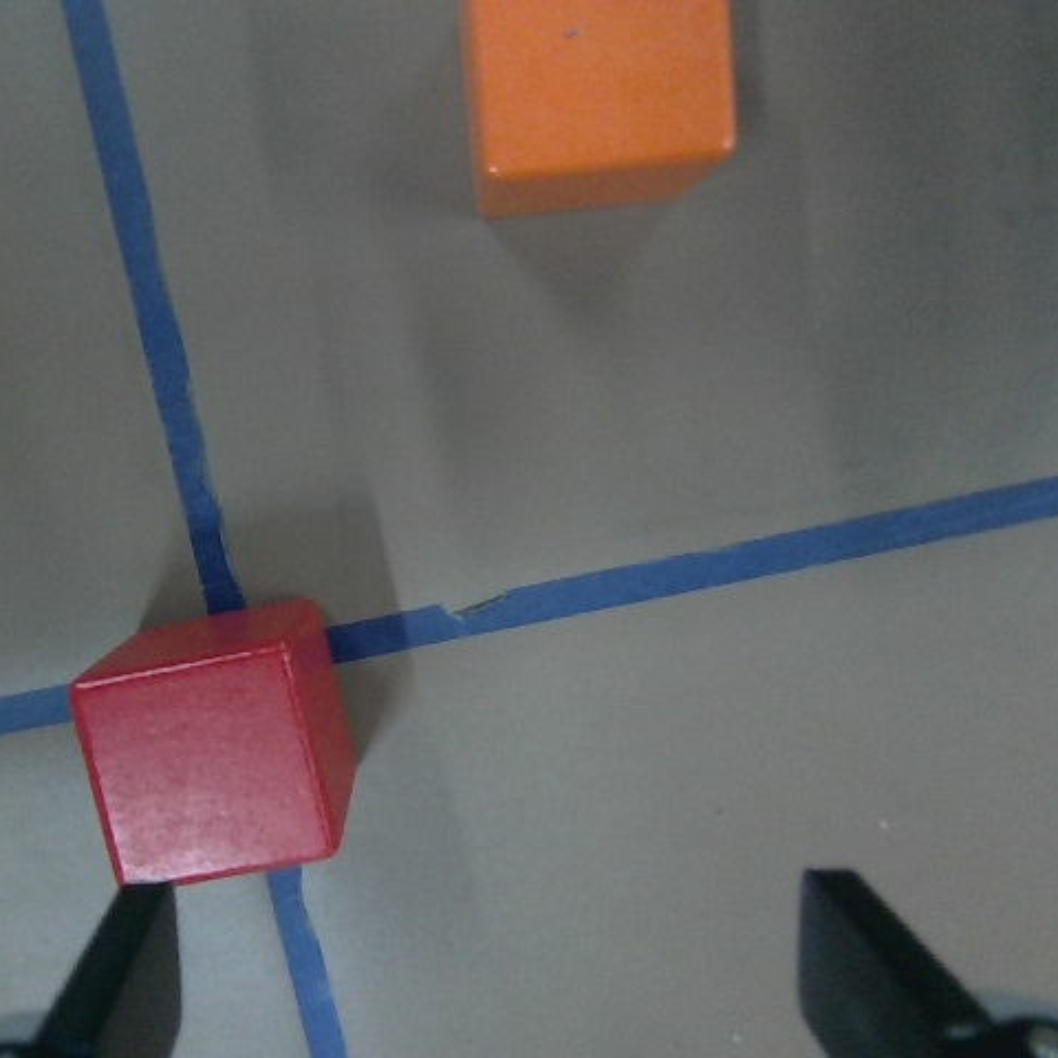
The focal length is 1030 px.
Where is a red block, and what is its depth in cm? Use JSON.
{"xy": [212, 721], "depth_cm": 21.7}
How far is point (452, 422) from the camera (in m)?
0.256
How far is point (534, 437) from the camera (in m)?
0.255
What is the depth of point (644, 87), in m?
0.198
